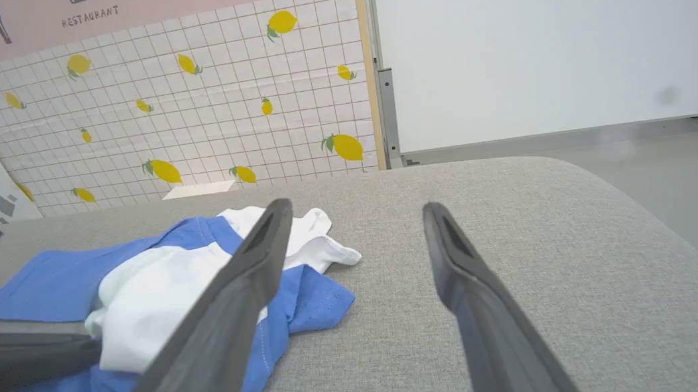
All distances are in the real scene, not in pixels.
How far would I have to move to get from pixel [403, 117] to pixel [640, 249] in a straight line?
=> 86.1 cm
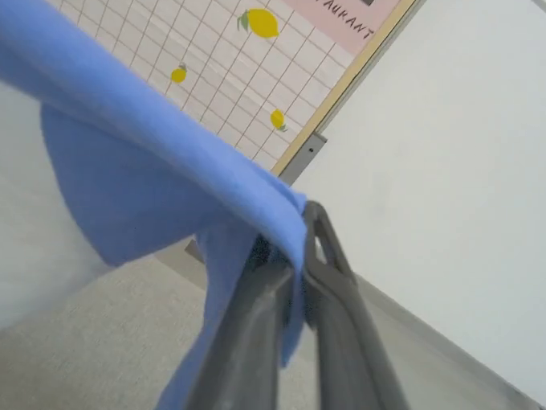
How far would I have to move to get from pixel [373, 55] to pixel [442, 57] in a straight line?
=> 18.8 cm
